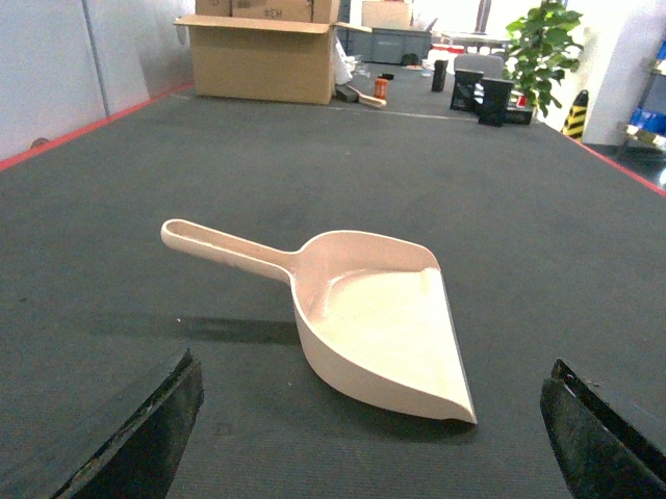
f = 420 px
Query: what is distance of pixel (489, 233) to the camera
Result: The depth is 64.4 cm.
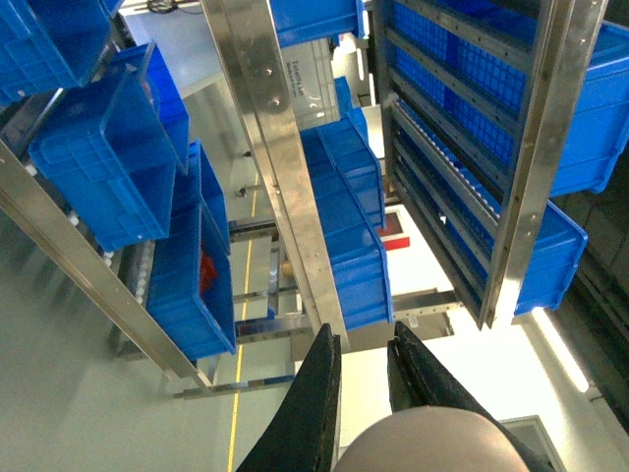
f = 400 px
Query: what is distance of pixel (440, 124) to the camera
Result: The depth is 127.3 cm.
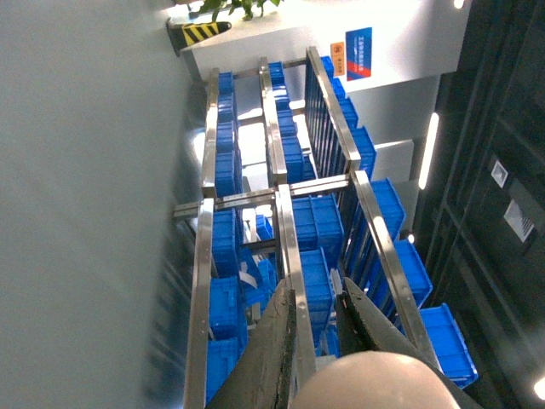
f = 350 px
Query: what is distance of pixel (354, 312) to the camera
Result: The depth is 8.2 cm.
